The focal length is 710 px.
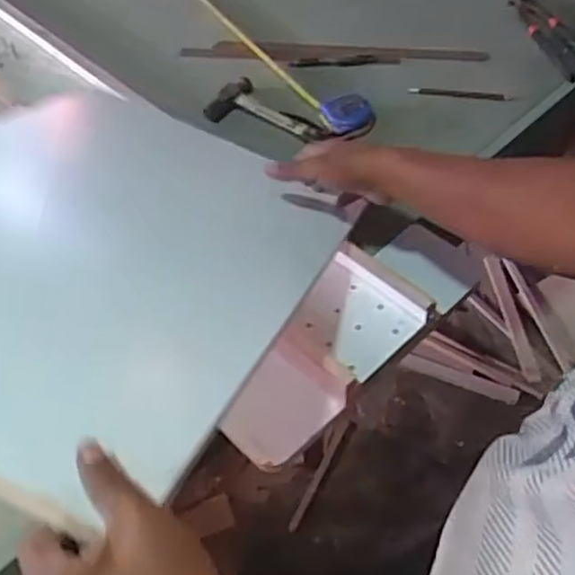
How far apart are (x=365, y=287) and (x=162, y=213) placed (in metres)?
0.261

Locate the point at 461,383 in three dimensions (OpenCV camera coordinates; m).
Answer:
(0.429, 0.237, 1.745)

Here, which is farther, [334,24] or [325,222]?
[334,24]

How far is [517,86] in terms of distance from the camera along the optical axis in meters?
1.066

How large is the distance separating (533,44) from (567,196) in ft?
2.234

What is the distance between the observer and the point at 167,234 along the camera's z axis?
2.861ft

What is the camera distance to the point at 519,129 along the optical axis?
105.8cm

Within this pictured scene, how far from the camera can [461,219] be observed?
2.118ft

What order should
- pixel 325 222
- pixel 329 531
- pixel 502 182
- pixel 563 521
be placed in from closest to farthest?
pixel 563 521, pixel 502 182, pixel 325 222, pixel 329 531

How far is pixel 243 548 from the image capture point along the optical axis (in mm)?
1470

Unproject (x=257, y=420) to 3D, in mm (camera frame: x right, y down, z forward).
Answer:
(-34, 148, 785)

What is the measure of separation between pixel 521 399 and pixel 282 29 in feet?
3.362

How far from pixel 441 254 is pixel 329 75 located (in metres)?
0.397

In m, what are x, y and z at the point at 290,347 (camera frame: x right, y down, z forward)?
(0.003, 0.064, 0.749)

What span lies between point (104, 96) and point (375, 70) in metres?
0.424

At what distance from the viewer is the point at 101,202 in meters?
0.852

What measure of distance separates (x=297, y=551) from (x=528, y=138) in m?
0.938

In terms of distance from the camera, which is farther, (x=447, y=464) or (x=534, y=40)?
(x=447, y=464)

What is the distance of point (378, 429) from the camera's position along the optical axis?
1653 mm

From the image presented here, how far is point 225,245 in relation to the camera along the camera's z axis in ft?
2.884

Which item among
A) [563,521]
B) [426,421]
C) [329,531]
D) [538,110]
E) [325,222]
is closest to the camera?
[563,521]

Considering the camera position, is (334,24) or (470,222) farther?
(334,24)

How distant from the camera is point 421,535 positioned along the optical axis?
150.9cm
